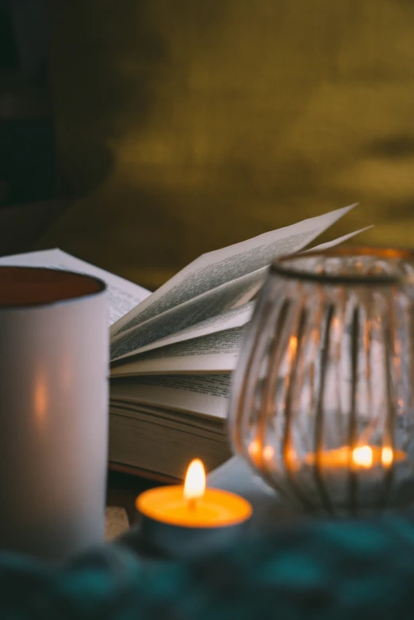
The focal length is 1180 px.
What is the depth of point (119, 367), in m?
0.533
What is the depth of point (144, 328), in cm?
54.2
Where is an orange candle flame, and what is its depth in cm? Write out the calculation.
Position in the image: (194, 483)
Edge pixels: (191, 509), (197, 458)
Size in pixels = sqrt((197 - 191)**2 + (509 - 458)**2) = 51 px
Physical size ~ 1.7 cm
Depth = focal length * physical size / size in pixels = 1180 * 1.7 / 51 = 39.3 cm
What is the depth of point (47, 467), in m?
0.366
